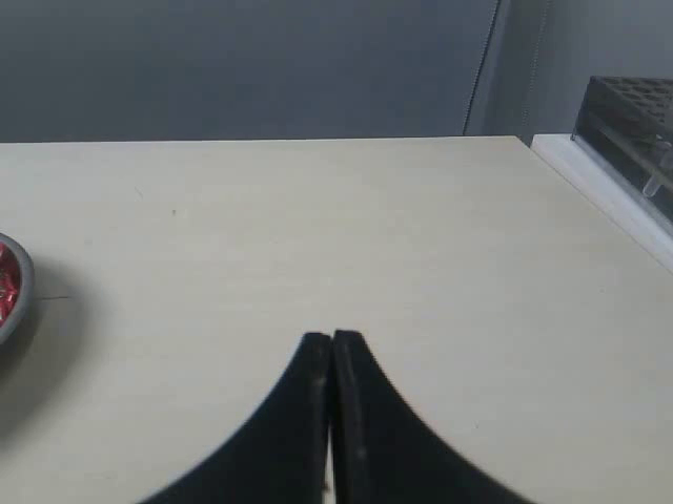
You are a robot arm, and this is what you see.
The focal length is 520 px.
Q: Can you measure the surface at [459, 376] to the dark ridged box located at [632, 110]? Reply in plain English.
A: Looks like 0.381 m.
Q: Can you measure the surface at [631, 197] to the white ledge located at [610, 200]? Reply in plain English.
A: Looks like 0.020 m.
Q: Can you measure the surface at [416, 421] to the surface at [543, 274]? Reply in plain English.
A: Looks like 0.410 m.
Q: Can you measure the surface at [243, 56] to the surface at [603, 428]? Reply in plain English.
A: Looks like 0.749 m.
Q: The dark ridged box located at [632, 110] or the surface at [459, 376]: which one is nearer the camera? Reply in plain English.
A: That's the surface at [459, 376].
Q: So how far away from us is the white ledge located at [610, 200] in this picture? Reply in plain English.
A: 0.554 m.
